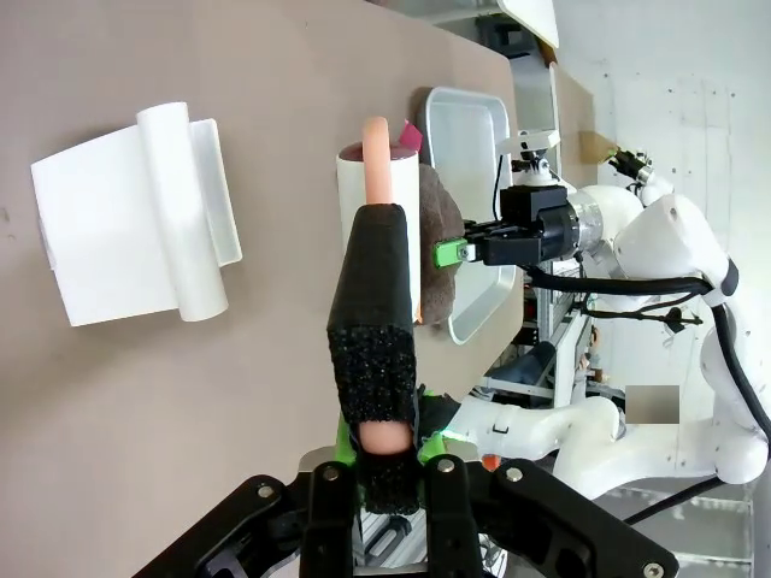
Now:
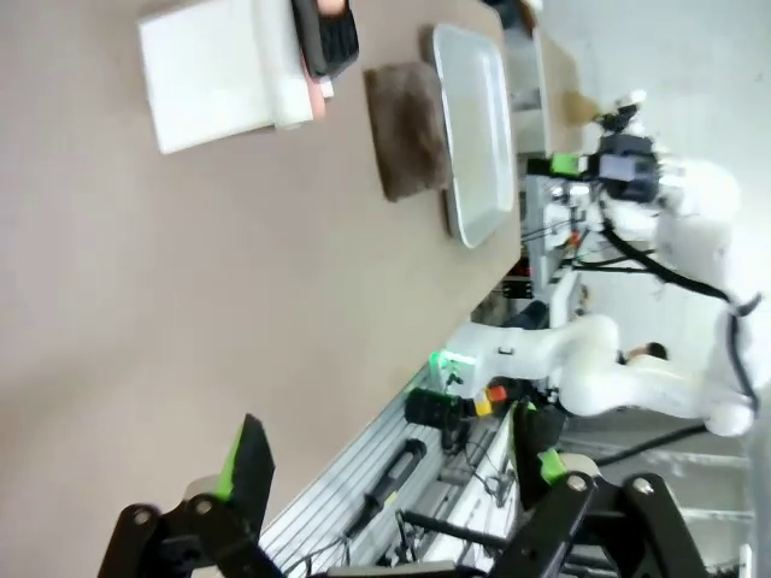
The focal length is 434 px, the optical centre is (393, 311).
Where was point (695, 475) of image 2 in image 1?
[694, 518]
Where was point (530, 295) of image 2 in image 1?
[537, 342]
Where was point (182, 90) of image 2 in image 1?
[82, 256]
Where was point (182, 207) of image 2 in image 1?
[104, 380]
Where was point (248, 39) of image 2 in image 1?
[146, 194]
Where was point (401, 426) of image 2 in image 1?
hidden
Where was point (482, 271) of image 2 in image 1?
[476, 356]
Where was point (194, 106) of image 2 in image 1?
[97, 276]
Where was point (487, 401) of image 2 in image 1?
hidden
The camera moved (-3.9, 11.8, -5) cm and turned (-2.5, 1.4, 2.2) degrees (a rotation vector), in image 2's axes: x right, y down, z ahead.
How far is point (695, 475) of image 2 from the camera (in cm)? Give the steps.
Match in image 1: (694, 518)
Lens distortion: too large to triangulate
Depth by eye ≈ 293.2 cm
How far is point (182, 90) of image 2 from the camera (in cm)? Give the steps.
Match in image 1: (82, 256)
Lens distortion: too large to triangulate
Depth by eye ≈ 24.8 cm
